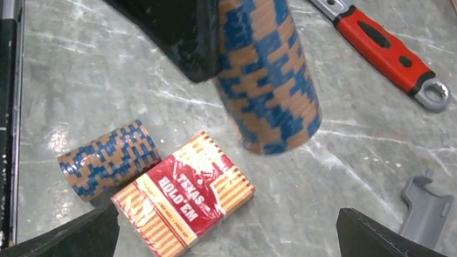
the red-handled wrench along-axis offset from fingertips (cm)	24.0
the red-handled wrench lateral offset relative to the gripper (cm; positive means left)	-14.0
